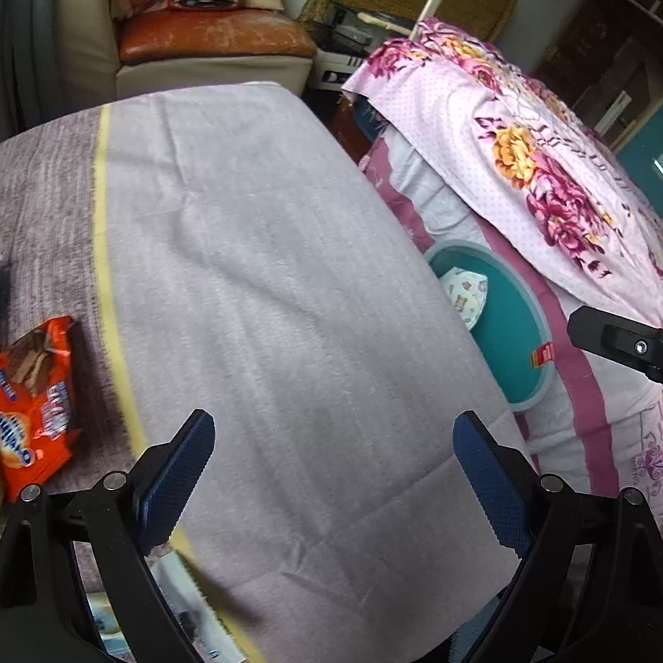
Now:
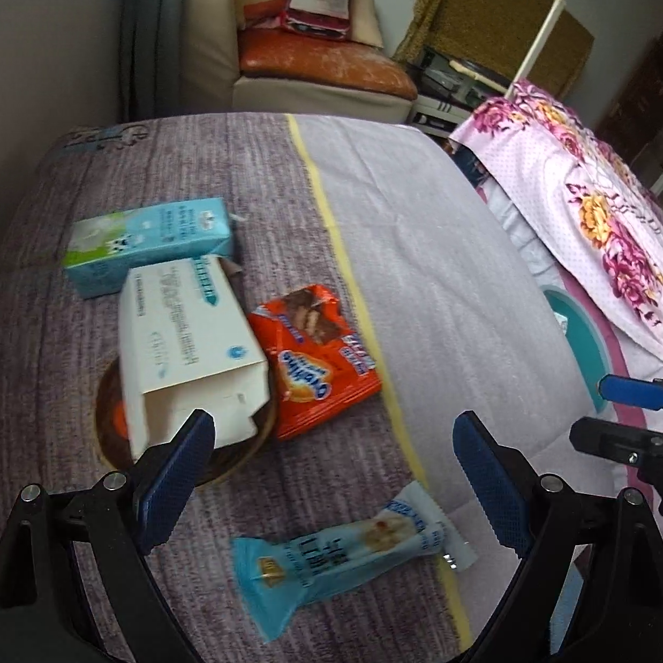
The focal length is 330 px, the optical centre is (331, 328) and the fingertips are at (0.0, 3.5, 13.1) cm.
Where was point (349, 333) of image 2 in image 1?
[56, 381]
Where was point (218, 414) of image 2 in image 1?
out of view
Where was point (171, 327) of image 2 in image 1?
out of view
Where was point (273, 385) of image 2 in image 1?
out of view
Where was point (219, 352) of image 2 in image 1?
out of view
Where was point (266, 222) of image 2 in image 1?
[37, 247]
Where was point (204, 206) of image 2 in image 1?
out of view
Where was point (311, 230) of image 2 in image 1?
[76, 244]
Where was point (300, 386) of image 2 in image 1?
[8, 453]
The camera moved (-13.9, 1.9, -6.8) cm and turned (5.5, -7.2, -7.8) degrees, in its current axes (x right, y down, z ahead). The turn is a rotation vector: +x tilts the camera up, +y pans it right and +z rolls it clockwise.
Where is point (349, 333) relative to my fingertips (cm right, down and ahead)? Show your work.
Same point in image 1: (56, 381)
Lens distortion: too large to triangulate
Depth by eye ≈ 20.5 cm
Right of the camera = (x − centre x) × depth / focal length = (349 − 331) × 20.5 / 330 = 1.1 cm
Down from the camera = (y − centre y) × depth / focal length = (333 − 328) × 20.5 / 330 = 0.3 cm
Offset = (right, down, depth) − fingertips = (1.1, 0.3, 20.5) − (0.0, 3.5, 13.1) = (1.1, -3.2, 7.4) cm
Would the fingertips close on that exact spot? no
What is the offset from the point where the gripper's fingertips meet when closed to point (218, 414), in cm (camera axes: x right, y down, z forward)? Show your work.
Same point in image 1: out of view, so can't triangulate
Depth by eye ≈ 14.1 cm
Right of the camera ≈ -5.1 cm
Down from the camera ≈ 3.9 cm
Offset = (right, down, depth) − fingertips = (-5.1, 3.9, 14.1) − (0.0, 3.5, 13.1) = (-5.1, 0.4, 1.0) cm
Would the fingertips close on that exact spot? no
